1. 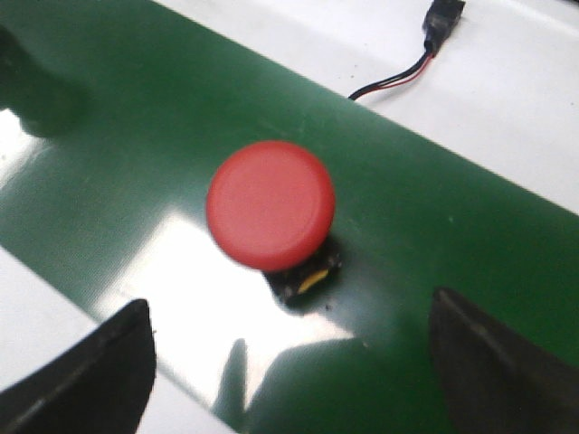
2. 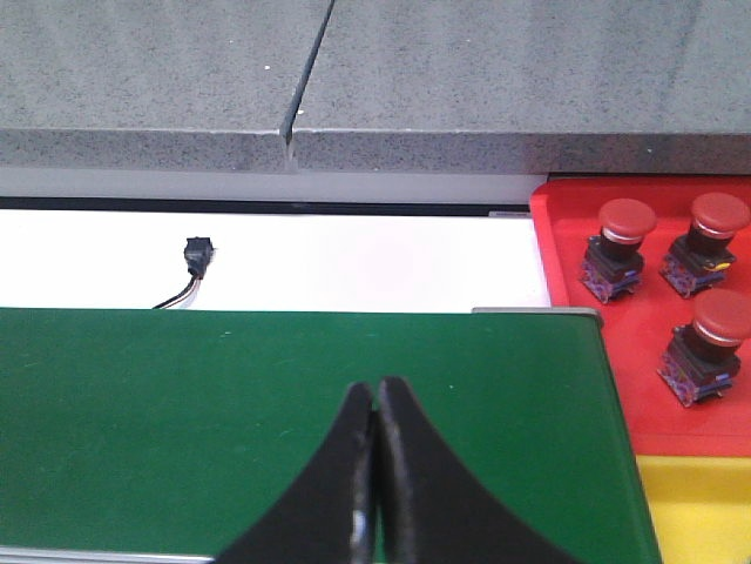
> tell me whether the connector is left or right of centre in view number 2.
Left.
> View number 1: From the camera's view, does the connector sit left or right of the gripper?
Right.
